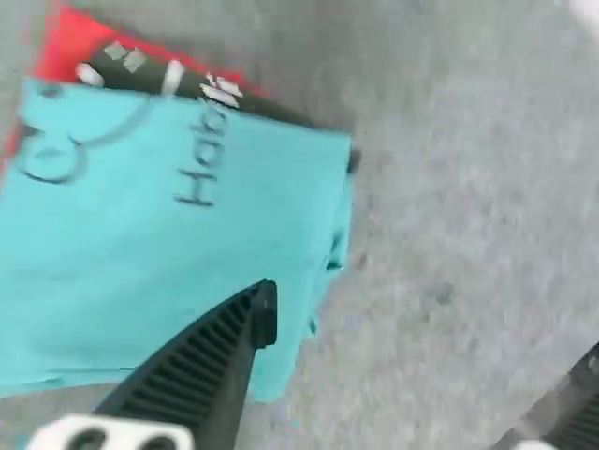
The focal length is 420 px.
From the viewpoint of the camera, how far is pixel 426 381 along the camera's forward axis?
291 mm

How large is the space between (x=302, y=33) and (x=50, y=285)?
0.678 feet

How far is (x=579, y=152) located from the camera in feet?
0.981

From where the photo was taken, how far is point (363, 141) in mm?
282

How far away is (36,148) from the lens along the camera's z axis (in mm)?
198

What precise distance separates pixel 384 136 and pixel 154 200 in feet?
0.511

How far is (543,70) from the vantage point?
11.59 inches

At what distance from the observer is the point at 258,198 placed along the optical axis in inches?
8.39

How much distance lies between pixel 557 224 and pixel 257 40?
0.241 metres

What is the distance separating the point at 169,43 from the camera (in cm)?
26.6

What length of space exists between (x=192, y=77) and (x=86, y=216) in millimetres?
91

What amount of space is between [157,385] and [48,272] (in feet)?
0.433

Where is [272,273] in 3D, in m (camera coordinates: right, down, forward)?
(-0.018, 0.024, 0.213)

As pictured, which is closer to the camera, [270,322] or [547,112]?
[270,322]

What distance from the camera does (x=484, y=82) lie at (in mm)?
289

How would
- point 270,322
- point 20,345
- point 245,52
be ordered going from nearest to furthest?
point 270,322, point 20,345, point 245,52

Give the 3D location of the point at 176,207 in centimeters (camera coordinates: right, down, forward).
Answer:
(-6.4, -0.9, 20.6)

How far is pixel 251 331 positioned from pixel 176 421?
0.122 feet

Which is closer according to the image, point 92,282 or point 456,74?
point 92,282

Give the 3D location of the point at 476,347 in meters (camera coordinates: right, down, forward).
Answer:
(0.117, 0.085, 0.294)

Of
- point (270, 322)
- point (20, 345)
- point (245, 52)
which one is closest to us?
point (270, 322)

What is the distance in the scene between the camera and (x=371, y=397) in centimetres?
28.7

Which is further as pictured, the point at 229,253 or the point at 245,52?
the point at 245,52
